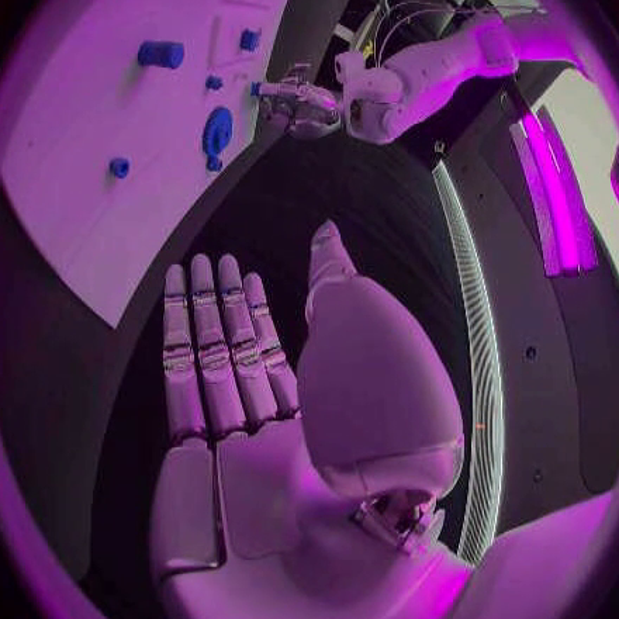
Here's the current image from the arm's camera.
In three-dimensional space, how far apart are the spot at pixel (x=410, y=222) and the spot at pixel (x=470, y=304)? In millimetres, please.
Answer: The distance is about 863 mm.
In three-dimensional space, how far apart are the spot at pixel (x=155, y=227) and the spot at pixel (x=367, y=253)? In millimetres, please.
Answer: The distance is about 1023 mm.
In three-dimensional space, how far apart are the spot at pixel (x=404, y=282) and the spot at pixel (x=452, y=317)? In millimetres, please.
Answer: The distance is about 608 mm.
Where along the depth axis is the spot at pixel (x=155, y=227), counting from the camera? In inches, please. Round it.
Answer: Its depth is about 7 in.
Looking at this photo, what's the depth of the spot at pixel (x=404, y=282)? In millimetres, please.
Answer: Around 1115 mm.
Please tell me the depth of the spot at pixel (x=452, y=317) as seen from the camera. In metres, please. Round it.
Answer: About 1.28 m from the camera.
